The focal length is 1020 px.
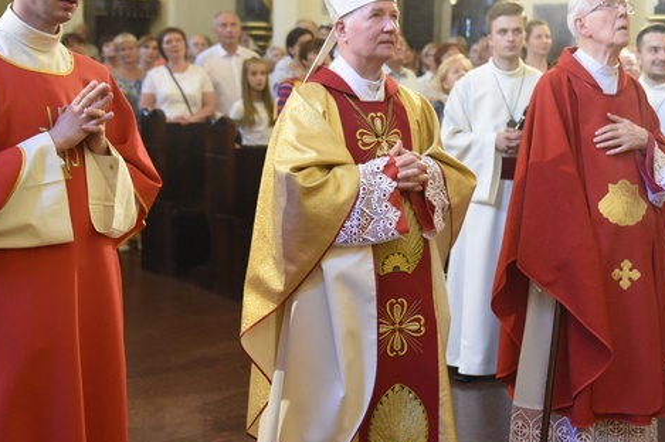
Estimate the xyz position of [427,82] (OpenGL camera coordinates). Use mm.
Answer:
(868, 1263, -9239)

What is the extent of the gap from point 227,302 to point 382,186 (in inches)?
167

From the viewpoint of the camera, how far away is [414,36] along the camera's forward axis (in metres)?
13.6

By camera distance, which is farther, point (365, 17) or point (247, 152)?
point (247, 152)

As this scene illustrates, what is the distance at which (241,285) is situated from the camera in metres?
7.28

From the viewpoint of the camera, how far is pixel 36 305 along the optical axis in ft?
8.83

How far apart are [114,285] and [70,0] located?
0.78 metres

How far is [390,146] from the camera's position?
337 cm

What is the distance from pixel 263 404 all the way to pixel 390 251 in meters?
0.68

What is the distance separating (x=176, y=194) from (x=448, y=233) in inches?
202

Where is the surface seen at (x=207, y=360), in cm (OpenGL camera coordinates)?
(-70, -78, -575)

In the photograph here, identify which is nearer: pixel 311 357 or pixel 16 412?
pixel 16 412

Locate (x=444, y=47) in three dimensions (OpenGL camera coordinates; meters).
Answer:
(1.08, 1.68, -9.76)

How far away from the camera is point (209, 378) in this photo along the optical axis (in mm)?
5402

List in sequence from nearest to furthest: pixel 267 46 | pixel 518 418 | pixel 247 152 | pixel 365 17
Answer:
pixel 365 17, pixel 518 418, pixel 247 152, pixel 267 46

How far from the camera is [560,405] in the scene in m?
3.72

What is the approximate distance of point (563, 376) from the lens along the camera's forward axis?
3.73 meters

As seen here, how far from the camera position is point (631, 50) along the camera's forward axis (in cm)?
738

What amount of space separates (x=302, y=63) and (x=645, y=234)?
171 inches

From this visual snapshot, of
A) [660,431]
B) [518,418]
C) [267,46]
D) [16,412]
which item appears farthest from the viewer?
[267,46]

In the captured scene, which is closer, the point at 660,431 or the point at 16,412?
the point at 16,412

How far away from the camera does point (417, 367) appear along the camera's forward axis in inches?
132

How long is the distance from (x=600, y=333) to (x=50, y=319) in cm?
190
